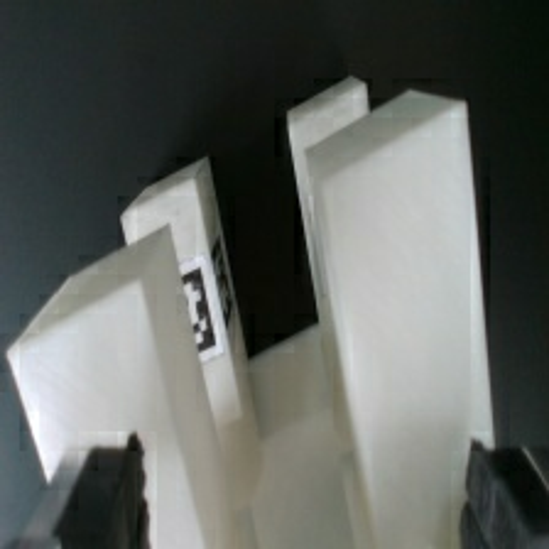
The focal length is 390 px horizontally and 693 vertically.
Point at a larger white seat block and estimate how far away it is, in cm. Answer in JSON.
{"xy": [395, 199], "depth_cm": 8.6}
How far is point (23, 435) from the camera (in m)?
0.197
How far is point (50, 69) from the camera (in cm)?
16.8
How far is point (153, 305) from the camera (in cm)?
9.4
